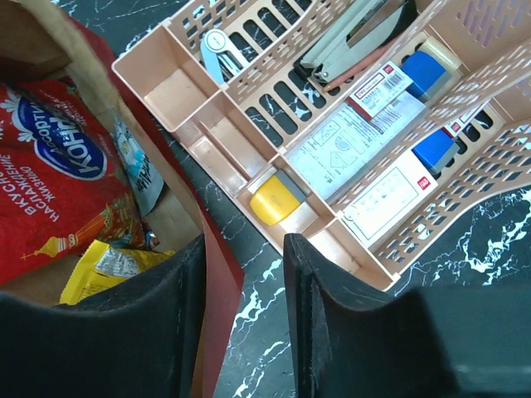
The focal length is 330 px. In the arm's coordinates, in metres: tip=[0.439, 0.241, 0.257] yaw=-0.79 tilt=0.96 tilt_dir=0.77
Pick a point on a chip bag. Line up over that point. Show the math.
Chip bag: pixel (67, 196)
Going straight down, the gripper lands at: (247, 232)
Error right in the image ≈ -0.144 m
Error up in the image ≈ 0.029 m
Image right, in the arm's axes = (cos(yaw), sin(yaw)) = (cos(-0.79), sin(-0.79)) = (0.704, -0.710)
Image up, in the arm's axes = (-sin(yaw), cos(yaw)) = (0.710, 0.704)
Move = error right · image right + error up · image up = -0.144 · (0.704, -0.710) + 0.029 · (0.710, 0.704) = (-0.081, 0.123) m
Target = tip + move = (0.439, 0.241) + (-0.081, 0.123) = (0.358, 0.364) m
Distance to move = √((-0.081)² + 0.123²) = 0.147 m
Lined up already (within 0.02 m)? 0.147 ≥ 0.02, so no
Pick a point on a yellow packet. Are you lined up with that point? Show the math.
Yellow packet: pixel (104, 267)
Going straight down, the gripper lands at: (247, 232)
Error right in the image ≈ -0.124 m
Error up in the image ≈ -0.030 m
Image right, in the arm's axes = (cos(yaw), sin(yaw)) = (cos(-0.79), sin(-0.79)) = (0.704, -0.710)
Image up, in the arm's axes = (-sin(yaw), cos(yaw)) = (0.710, 0.704)
Move = error right · image right + error up · image up = -0.124 · (0.704, -0.710) + (-0.030) · (0.710, 0.704) = (-0.109, 0.067) m
Target = tip + move = (0.439, 0.241) + (-0.109, 0.067) = (0.330, 0.308) m
Distance to move = √((-0.109)² + 0.067²) = 0.128 m
Lined up (within 0.02 m)? 0.128 ≥ 0.02, so no
